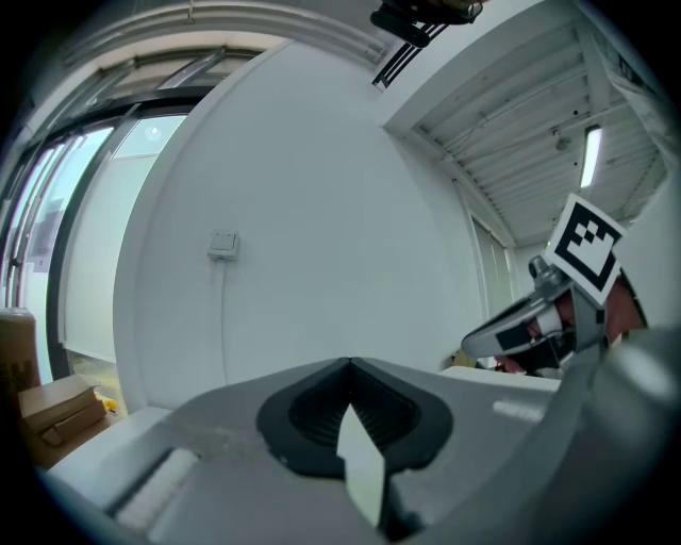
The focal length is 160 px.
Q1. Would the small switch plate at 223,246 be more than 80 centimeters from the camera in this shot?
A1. No.

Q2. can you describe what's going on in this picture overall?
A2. it's a wide fisheye view of an indoor room, with a big plain wall in the middle and tall glass windows or doors on the left. parts of a gripper fill the bottom, and there are some boxes at the lower left. on the right there's a device with a square printed marker on it, under a ceiling with a lit tube light.

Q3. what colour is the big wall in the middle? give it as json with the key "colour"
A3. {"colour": "white"}

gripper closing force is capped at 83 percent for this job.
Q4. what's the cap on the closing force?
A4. 83 percent

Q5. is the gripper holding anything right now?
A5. nothing that i can clearly see

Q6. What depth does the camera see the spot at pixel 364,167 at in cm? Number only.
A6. 77

